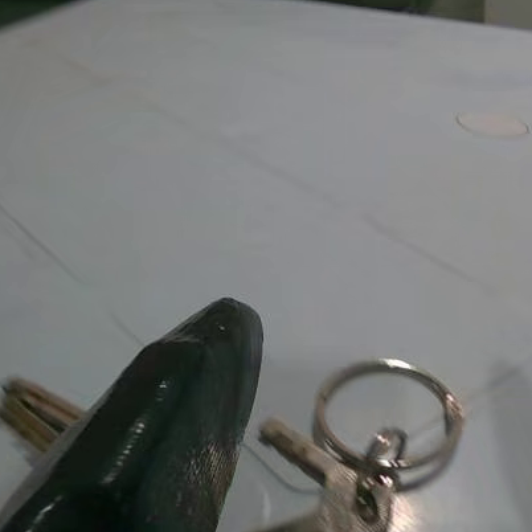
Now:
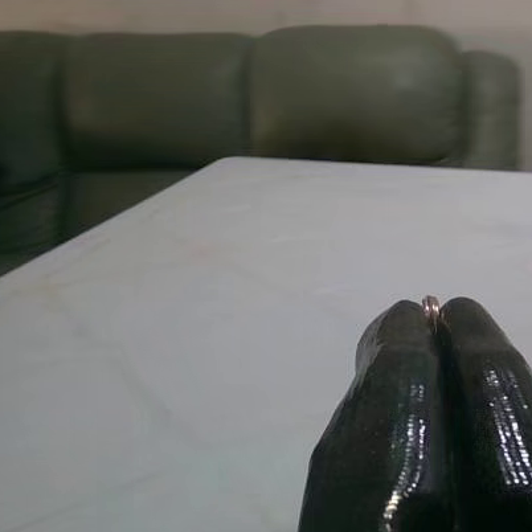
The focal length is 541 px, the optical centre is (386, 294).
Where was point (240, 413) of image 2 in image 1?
[155, 273]
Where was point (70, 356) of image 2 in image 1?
out of view
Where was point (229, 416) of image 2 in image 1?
[142, 276]
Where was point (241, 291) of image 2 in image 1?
[161, 133]
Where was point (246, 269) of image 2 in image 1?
[168, 108]
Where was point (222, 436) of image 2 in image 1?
[133, 298]
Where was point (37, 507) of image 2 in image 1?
out of view
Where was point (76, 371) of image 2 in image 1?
out of view
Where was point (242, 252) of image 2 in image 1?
[164, 88]
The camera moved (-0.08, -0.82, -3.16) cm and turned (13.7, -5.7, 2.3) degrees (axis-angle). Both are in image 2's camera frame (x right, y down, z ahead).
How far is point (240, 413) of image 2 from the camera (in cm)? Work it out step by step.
Match in image 1: (155, 273)
Lens distortion: small
With the camera's turn undone = (155, 273) rotated by (-13.7, 5.7, -2.3) degrees = (214, 410)
Parallax in x = 214 - 240 = -26 px
Pixels from centre = 214 - 386 = -172 px
Depth = (focal length * move right - pixels from centre * move ahead) / parallax = (541 * (-0.08) - (-172) * (-3.16)) / (-26) = (-43.28 - 543.52) / (-26) = -586.8 / (-26) = 22.6 cm
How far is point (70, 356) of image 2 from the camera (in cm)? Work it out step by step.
Match in image 1: out of view, so can't triangulate
Depth by eye: about 27.0 cm
